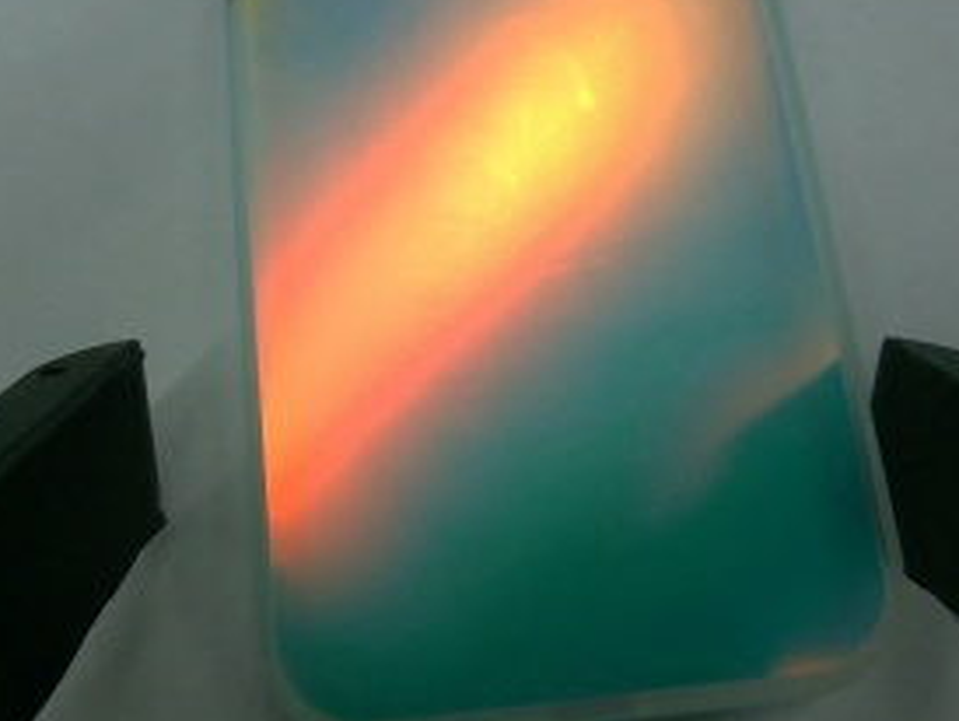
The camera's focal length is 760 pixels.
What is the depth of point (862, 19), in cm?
11.5
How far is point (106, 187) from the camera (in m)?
0.114
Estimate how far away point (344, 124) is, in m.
0.115
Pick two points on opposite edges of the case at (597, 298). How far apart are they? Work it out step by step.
Physical size ≈ 8.1 cm
Endpoints: (256, 318), (836, 285)
Size in the image = √((836 - 256)² + (318 - 285)²) = 581 px
